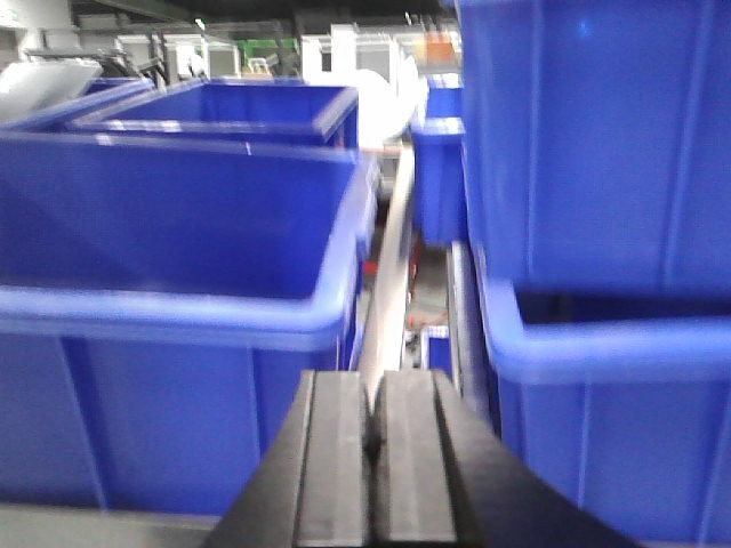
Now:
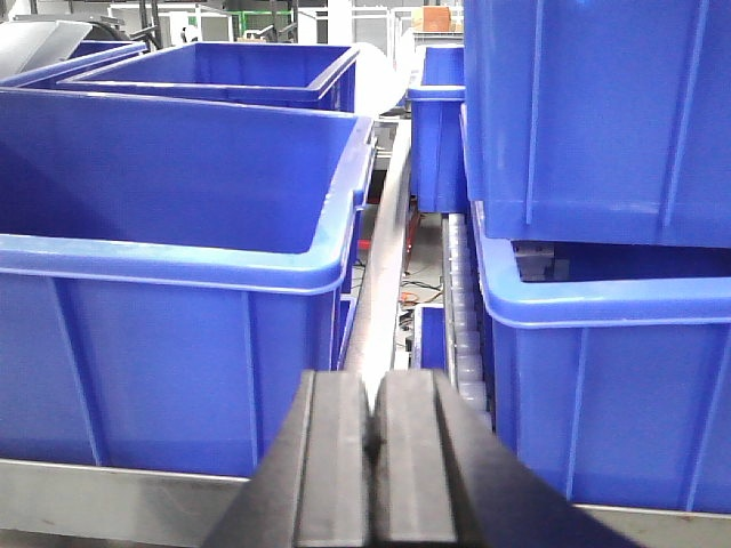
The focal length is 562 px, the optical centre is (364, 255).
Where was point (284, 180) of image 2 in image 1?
[290, 219]
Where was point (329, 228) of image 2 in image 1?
[332, 274]
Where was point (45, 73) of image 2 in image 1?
[54, 113]
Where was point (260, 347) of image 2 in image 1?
[265, 397]
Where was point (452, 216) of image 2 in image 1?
[456, 246]
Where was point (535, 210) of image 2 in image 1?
[536, 257]
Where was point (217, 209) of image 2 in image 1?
[223, 248]
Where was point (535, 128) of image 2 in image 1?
[533, 175]
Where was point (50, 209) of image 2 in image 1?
[60, 251]
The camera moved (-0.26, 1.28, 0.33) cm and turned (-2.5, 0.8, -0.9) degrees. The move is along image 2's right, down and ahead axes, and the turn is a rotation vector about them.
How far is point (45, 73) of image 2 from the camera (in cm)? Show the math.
Match in image 1: (54, 113)
Lens distortion: small
With the camera's turn undone = (54, 113) rotated by (2.5, -0.8, 0.9) degrees = (42, 80)
Shift in y = 80 - 73 = 7 px, too small to triangulate
Estimated depth ≈ 75.8 cm
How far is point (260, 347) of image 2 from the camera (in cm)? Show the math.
Match in image 1: (265, 397)
Lens distortion: small
With the camera's turn undone = (265, 397) rotated by (2.5, -0.8, 0.9) degrees = (256, 370)
Shift in y = 370 - 347 = 23 px
Pixels from centre = 370 - 255 = 115 px
Depth = (focal length · move down - pixels from centre · move ahead) / shift = (562 · 1.28 - 115 · 0.33) / 23 = (719.36 - 37.95) / 23 = 681.41 / 23 = 29.6 cm
